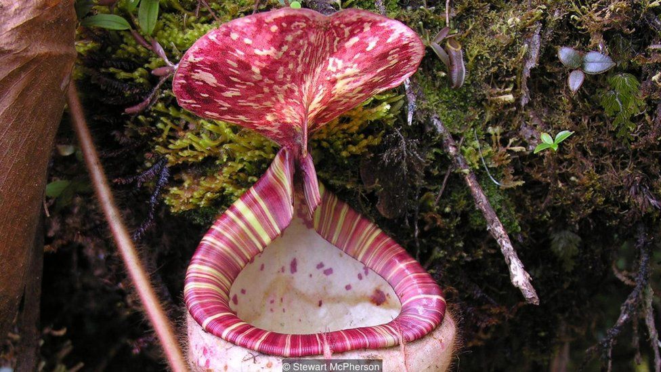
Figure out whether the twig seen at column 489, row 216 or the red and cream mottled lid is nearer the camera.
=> red and cream mottled lid
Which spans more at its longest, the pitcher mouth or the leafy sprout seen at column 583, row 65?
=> pitcher mouth
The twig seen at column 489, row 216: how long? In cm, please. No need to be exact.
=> 9
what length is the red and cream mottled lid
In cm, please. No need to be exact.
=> 8
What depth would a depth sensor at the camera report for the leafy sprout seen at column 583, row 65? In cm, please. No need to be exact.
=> 31
